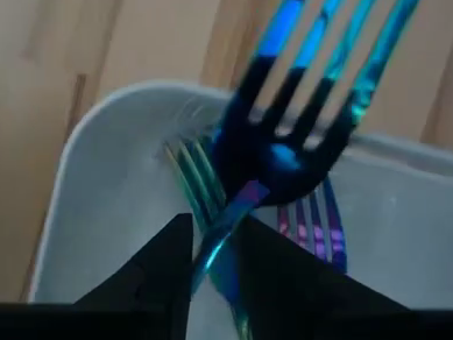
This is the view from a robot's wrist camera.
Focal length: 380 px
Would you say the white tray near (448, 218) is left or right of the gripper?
Right.
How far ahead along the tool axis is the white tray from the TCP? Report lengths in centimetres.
About 3.9 centimeters.
